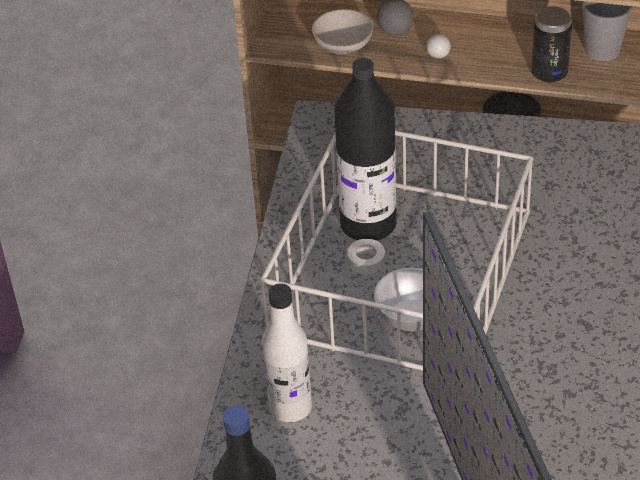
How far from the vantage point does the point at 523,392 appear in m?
2.18

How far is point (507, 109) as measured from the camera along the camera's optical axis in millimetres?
2982

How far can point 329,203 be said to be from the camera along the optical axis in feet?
8.06

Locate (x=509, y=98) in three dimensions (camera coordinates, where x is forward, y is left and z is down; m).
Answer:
(2.977, -0.361, -0.270)

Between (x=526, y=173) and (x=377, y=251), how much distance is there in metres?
0.25

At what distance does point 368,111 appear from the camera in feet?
7.34

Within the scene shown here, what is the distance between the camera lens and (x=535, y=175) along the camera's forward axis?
2494 mm

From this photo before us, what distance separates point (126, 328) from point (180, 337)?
117 mm

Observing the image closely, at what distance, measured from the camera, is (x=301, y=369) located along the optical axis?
2095mm

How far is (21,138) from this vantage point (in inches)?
144.36

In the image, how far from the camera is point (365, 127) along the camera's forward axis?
7.359ft

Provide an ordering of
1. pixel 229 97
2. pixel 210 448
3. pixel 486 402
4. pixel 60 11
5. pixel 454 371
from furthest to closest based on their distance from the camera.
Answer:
pixel 60 11 → pixel 229 97 → pixel 210 448 → pixel 454 371 → pixel 486 402

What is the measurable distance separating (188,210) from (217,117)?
32.0 centimetres

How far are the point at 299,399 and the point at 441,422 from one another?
238 mm

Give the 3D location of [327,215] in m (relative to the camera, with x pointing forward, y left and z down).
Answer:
(2.443, -0.012, -0.038)

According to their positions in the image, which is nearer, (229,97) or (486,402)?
(486,402)

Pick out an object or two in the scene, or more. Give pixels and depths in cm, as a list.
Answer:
- bottle (366, 156): 228.2 cm

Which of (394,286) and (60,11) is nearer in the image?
(394,286)
